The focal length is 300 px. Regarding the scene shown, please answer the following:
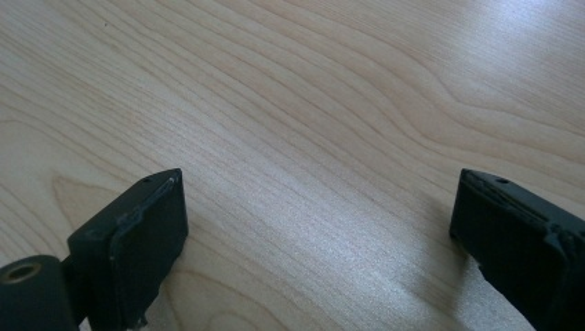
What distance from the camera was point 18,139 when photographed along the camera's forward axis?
118 mm

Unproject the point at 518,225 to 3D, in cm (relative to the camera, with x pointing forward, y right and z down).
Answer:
(6.3, 4.8, 1.3)

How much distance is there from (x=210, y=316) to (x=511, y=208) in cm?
8.4

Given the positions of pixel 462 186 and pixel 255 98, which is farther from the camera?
pixel 255 98

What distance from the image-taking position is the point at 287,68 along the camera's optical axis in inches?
5.30

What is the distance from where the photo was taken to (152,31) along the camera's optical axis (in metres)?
0.15

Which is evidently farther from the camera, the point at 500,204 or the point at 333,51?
the point at 333,51

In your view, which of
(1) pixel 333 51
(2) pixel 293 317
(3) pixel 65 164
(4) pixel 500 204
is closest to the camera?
(4) pixel 500 204

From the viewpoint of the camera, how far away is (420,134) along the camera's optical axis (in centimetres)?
11.8

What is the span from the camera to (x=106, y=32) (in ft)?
0.48

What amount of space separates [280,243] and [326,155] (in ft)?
0.12

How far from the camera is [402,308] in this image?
9.0 cm

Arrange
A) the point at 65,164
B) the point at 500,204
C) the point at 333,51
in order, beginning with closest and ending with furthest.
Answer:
1. the point at 500,204
2. the point at 65,164
3. the point at 333,51

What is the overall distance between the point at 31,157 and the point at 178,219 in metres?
0.08

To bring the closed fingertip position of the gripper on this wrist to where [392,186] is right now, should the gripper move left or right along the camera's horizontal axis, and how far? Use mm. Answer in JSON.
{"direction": "right", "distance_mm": 27}

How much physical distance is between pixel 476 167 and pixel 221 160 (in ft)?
0.31

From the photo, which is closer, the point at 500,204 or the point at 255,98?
the point at 500,204

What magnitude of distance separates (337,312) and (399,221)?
3.6 centimetres

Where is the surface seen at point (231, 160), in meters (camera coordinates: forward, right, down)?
(0.113, -0.023, -0.002)

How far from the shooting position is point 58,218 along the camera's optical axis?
10.3 cm

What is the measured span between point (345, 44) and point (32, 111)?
0.14 metres

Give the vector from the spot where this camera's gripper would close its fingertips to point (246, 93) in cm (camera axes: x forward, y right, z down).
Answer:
(1.6, -2.8, -3.7)

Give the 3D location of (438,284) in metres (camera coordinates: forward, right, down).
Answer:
(0.093, 0.045, 0.037)

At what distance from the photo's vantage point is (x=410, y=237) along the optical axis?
99 millimetres

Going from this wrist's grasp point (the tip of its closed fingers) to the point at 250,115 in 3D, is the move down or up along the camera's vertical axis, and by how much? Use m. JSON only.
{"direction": "up", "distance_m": 0.027}

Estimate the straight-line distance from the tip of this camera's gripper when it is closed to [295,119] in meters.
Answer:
0.03

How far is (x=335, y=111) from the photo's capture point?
0.405 ft
